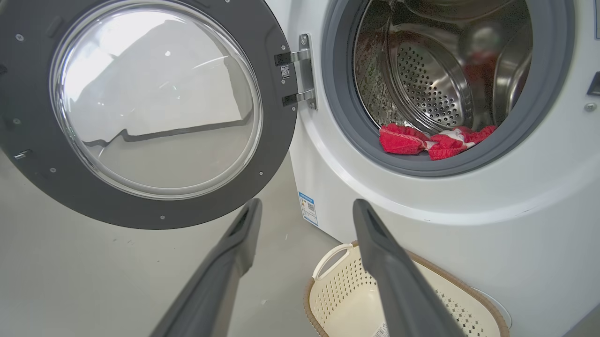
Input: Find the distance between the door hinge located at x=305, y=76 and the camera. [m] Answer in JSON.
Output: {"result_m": 0.458}
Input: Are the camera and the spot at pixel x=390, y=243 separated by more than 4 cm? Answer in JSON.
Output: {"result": true}
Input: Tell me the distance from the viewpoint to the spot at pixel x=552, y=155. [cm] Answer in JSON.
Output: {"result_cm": 24.5}
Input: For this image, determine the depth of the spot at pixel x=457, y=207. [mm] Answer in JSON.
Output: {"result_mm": 358}
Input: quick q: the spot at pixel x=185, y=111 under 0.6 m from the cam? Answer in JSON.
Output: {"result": true}
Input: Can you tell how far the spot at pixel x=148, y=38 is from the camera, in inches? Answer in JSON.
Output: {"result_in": 12.2}
